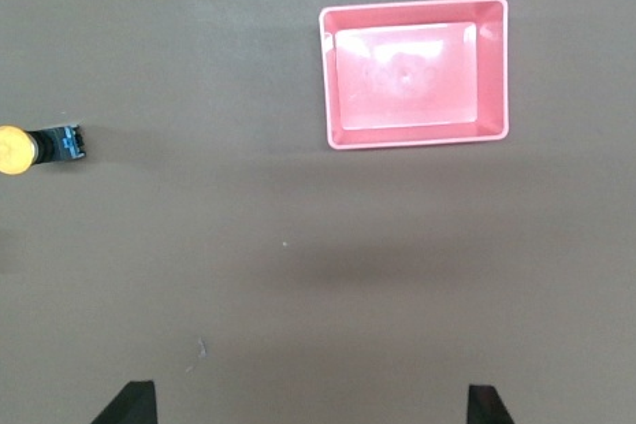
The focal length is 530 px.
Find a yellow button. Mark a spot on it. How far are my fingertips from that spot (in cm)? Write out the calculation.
Where the fingertips would meet: pixel (317, 398), depth ≈ 16.4 cm
Yellow button: pixel (10, 148), depth ≈ 41.8 cm
Forward = object depth - fingertip depth = 41.8 - 16.4 = 25.4 cm
Right of the fingertips ≈ -26.2 cm
Down from the fingertips ≈ -10.6 cm
Straight-line distance = sqrt(forward^2 + right^2 + down^2) = sqrt(25.4^2 + (-26.2)^2 + (-10.6)^2) = 38.0 cm
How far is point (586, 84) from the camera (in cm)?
48.4
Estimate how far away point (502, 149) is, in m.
0.496
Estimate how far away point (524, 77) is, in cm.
48.2
